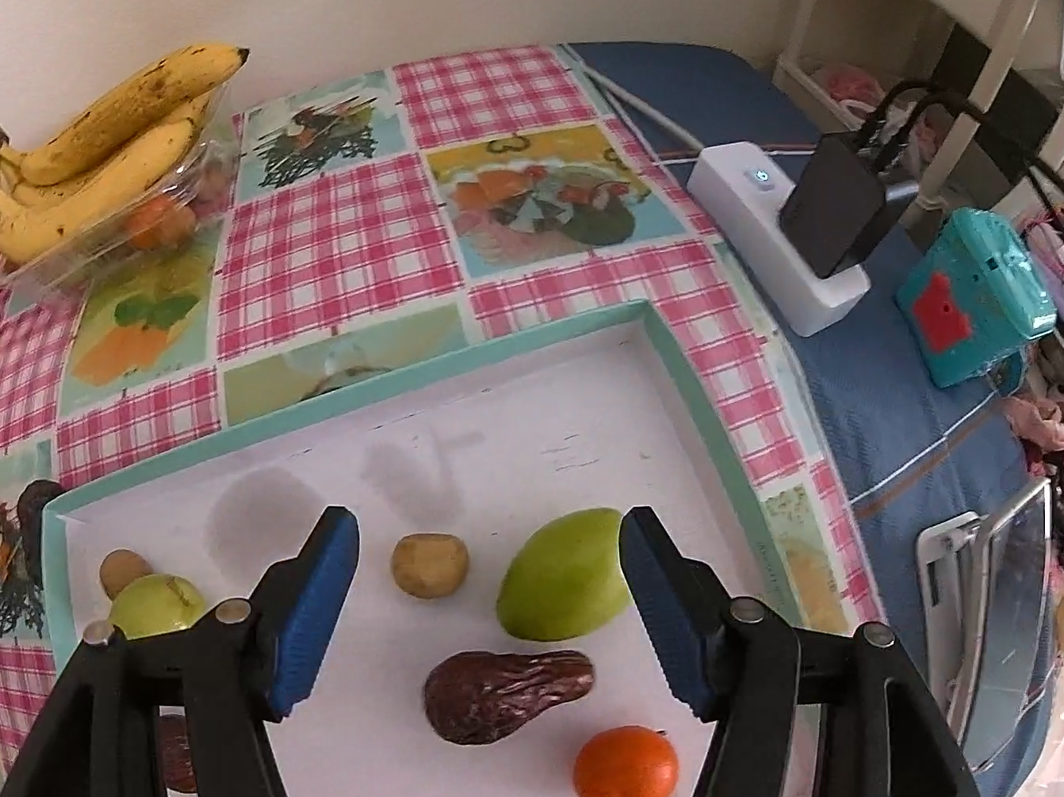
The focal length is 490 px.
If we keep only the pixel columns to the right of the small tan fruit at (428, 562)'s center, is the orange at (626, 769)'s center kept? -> yes
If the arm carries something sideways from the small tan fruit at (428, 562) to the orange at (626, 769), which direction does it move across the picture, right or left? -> right
